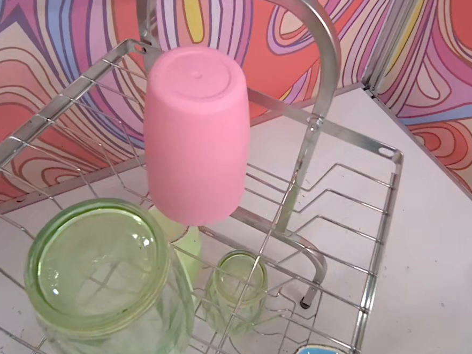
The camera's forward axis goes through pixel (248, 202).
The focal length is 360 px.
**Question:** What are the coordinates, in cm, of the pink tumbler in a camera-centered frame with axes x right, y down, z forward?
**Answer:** (-3.4, -4.8, 20.5)

